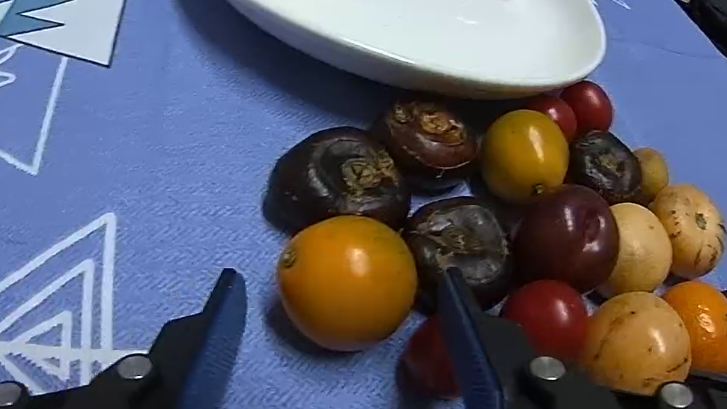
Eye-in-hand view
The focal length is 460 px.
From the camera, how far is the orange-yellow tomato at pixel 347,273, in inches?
Its depth is about 4.4 in.
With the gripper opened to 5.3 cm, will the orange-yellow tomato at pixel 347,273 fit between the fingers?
Yes.
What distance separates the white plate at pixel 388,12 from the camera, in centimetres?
About 24.1 cm from the camera.
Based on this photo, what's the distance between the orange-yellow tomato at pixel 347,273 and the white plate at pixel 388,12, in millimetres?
It's about 171 mm.
